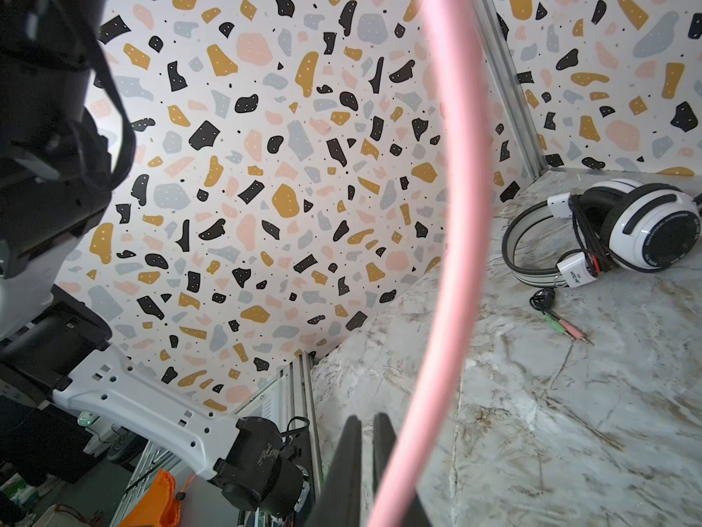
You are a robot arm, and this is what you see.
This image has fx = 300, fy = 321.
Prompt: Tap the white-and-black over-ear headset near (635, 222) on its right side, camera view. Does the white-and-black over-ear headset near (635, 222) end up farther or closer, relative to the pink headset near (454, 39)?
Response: closer

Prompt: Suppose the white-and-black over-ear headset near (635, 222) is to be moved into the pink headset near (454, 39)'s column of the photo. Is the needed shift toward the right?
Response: no

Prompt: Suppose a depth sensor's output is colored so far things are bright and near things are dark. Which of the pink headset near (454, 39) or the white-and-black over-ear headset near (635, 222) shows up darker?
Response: the pink headset

